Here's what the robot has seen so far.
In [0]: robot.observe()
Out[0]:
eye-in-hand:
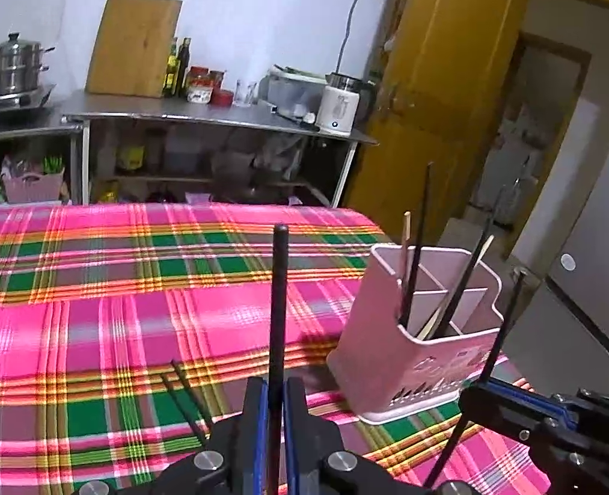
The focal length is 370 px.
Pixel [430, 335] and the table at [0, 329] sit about 0.44 meters from each other.
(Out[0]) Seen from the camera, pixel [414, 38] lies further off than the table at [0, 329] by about 1.11 meters.
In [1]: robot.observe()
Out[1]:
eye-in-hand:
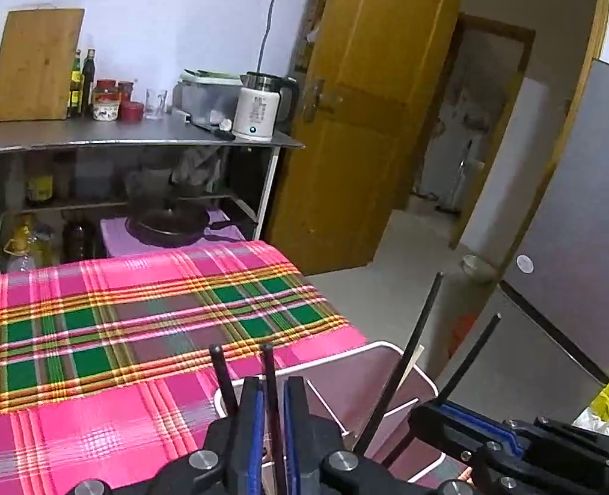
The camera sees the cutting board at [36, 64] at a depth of 0.96 meters.
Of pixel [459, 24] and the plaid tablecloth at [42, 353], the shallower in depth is the plaid tablecloth at [42, 353].
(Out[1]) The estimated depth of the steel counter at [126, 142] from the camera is 0.98 meters.
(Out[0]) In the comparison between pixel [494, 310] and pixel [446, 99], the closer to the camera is pixel [494, 310].
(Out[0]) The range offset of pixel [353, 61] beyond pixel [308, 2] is 0.27 meters.
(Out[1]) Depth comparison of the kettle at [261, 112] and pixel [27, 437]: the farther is the kettle at [261, 112].
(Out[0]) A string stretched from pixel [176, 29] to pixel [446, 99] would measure 1.29 meters.
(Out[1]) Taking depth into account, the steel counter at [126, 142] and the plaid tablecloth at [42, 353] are 0.83 meters apart.
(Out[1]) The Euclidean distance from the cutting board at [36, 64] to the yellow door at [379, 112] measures 1.48 meters.
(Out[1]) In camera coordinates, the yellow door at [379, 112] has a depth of 1.66 meters.
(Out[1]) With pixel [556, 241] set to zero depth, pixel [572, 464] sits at -0.77 meters.
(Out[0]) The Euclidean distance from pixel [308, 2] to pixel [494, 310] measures 1.67 meters.
